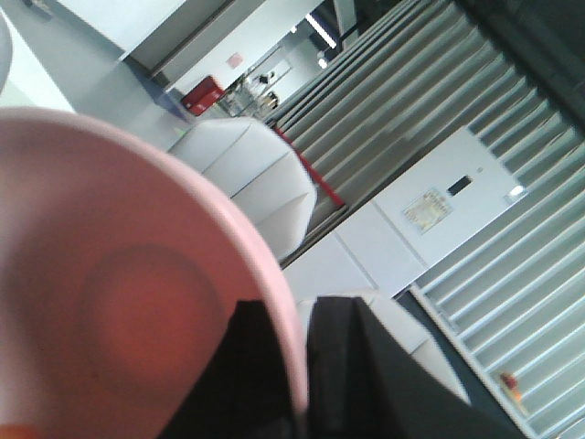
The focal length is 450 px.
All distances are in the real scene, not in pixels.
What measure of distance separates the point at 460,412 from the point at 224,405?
3.8 centimetres

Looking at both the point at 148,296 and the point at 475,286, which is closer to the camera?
the point at 148,296

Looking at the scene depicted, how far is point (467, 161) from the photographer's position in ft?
9.311

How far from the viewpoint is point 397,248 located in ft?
9.480

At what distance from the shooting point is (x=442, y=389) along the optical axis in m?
0.076

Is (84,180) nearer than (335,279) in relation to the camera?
Yes

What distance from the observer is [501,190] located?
277.3 centimetres

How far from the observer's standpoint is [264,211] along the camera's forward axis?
144.1cm

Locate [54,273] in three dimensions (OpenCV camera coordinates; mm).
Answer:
(-78, 21, 151)

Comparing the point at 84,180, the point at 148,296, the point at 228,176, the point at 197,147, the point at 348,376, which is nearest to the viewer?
the point at 348,376

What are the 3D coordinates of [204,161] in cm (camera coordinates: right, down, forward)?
(-26.7, -14.8, 139.8)

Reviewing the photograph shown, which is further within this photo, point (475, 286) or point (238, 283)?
point (475, 286)

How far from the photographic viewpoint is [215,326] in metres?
0.151

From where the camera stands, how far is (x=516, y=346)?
329.9 centimetres

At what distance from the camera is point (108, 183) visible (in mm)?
134

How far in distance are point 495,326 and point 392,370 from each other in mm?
3700

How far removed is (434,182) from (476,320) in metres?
1.226

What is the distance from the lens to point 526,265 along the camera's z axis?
3.321 metres

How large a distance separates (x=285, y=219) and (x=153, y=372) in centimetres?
124.9

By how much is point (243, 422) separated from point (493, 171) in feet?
9.874

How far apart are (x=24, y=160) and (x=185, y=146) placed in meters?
1.244

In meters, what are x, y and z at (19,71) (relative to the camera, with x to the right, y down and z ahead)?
(-0.324, -0.164, 0.543)

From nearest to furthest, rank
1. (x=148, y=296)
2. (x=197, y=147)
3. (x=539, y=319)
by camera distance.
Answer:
(x=148, y=296)
(x=197, y=147)
(x=539, y=319)
